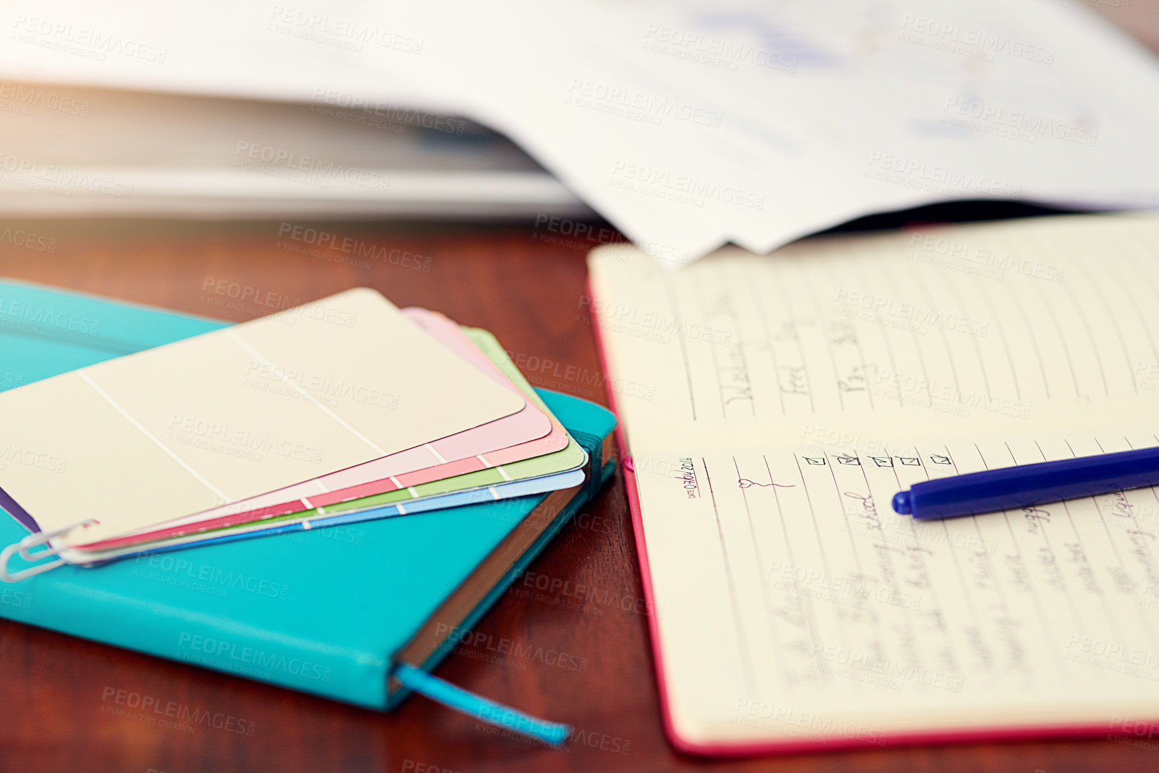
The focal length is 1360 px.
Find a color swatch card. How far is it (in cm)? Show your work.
Position in the image: (407, 486)
Endpoints: (73, 560), (556, 421)
Size in the image = sqrt((556 - 73)^2 + (560 - 421)^2) = 503 px
Physical size ≈ 11.0 cm
Distance from the camera = focal length * physical size / size in the image = 1360 * 11.0 / 503 = 29.7 cm
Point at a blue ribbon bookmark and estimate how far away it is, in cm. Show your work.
Position in the image: (479, 705)
Endpoints: (393, 672), (564, 739)
Size in the image = sqrt((564 - 393)^2 + (739 - 672)^2) = 184 px
Physical size ≈ 3.5 cm
Distance from the camera = focal length * physical size / size in the image = 1360 * 3.5 / 184 = 25.9 cm
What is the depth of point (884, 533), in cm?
29.8
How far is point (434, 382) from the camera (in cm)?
33.0
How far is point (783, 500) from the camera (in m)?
0.31
